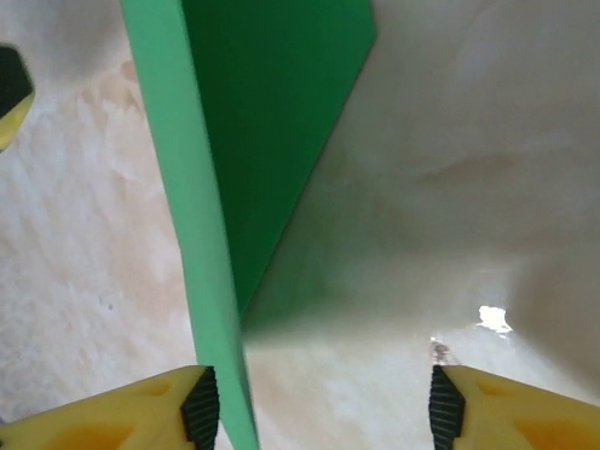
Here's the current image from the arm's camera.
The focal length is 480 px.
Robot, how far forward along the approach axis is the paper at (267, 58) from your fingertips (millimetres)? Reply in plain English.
Along the tool axis, the paper at (267, 58) sits beyond the tool tip by 54 millimetres.
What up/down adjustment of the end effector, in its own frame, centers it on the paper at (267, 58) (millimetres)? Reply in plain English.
For the arm to point straight at the paper at (267, 58), its up/down shift in the end effector's frame is 54 millimetres up.
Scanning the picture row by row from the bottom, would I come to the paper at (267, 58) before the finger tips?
No.
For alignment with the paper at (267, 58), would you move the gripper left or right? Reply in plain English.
The lateral correction needed for the paper at (267, 58) is to the left.
